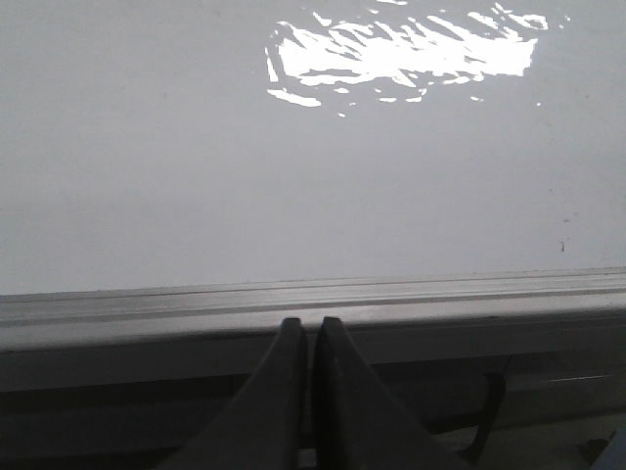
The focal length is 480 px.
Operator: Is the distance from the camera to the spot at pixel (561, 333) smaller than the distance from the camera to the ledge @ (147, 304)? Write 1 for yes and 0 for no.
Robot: 0
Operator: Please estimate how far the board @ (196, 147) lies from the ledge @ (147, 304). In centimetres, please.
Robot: 6.4 centimetres
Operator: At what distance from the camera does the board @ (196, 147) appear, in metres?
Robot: 0.197 metres
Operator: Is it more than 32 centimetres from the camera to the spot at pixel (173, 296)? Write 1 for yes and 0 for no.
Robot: 0
